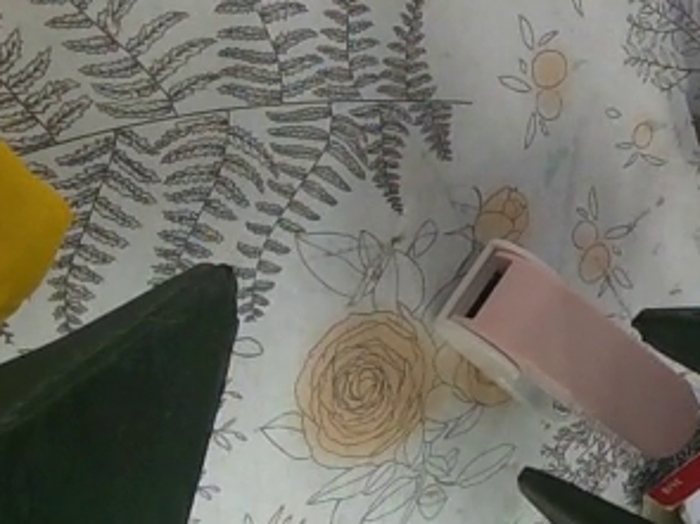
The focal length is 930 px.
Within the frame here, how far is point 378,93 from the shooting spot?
8.89 inches

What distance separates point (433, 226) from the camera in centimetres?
24.1

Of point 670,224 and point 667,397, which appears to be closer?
point 667,397

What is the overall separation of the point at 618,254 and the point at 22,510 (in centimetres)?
21.4

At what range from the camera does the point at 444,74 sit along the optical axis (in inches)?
9.20

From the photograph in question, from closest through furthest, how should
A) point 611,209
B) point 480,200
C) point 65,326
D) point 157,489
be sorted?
point 157,489, point 65,326, point 480,200, point 611,209

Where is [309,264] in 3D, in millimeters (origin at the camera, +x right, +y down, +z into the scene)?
(-9, 0, 226)

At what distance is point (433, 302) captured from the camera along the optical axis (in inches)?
9.67

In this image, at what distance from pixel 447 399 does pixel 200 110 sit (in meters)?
0.103

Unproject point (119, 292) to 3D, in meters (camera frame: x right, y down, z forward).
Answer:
(-0.048, 0.006, 0.207)

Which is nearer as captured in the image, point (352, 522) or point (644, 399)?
point (644, 399)

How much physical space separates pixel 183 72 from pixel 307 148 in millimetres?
34

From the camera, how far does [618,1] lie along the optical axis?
0.256m

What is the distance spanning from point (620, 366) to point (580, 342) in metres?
0.012

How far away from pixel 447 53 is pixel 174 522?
0.464 feet

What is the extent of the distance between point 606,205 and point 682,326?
43 millimetres

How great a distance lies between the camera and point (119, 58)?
0.197 m

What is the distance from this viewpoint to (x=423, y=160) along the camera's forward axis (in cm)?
23.5

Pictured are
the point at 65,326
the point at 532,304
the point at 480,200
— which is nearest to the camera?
the point at 65,326

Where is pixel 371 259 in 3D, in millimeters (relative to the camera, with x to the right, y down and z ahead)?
(6, -1, 234)

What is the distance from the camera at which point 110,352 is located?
4.37 inches

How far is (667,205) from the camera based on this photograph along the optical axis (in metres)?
0.281

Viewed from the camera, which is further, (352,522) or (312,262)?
(352,522)
